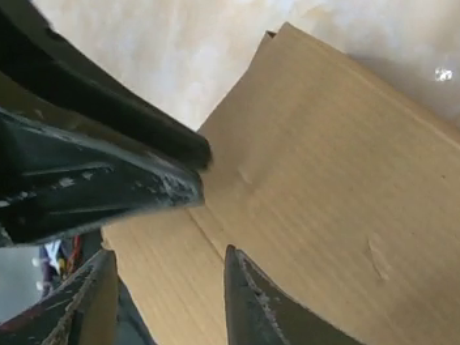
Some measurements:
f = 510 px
<question>What direction, left or right, puts the gripper in line with the cardboard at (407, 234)?</question>
<answer>right</answer>
